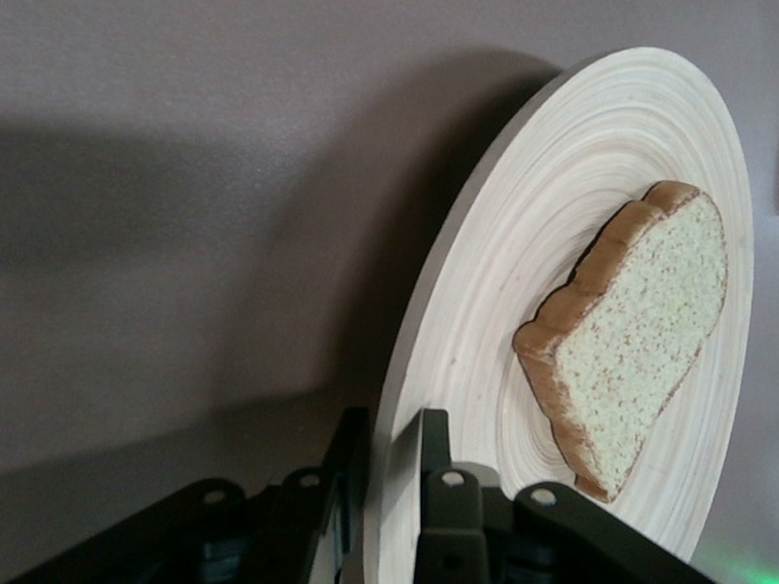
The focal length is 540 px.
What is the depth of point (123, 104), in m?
0.124
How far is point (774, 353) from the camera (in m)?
0.619
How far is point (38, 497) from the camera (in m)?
0.122
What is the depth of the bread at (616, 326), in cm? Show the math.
Actual span ≈ 13.5 cm
Edges: (554, 435), (697, 188)
Span in pixels = √((697 - 554)² + (435 - 188)²) = 285 px
Distance from the camera = focal length × actual span / span in pixels = 540 × 13.5 / 285 = 25.6 cm
